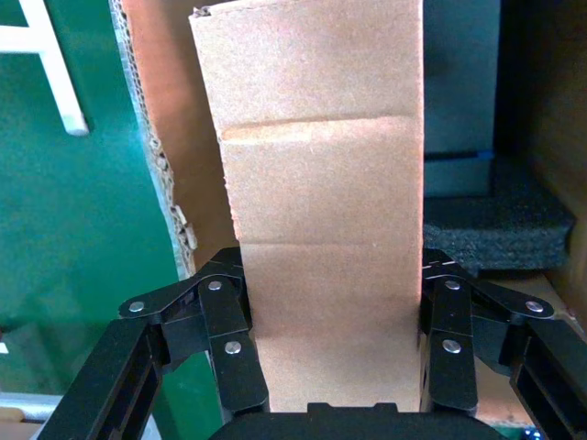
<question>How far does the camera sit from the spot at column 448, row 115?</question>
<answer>Roughly 0.398m.</answer>
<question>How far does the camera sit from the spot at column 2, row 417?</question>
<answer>Roughly 1.103m.</answer>
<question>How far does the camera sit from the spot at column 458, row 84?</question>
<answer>Roughly 0.386m.</answer>
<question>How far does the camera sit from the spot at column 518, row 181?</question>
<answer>Roughly 0.419m.</answer>
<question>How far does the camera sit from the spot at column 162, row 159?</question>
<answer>Roughly 0.228m.</answer>
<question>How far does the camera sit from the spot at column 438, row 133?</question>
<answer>Roughly 0.405m.</answer>
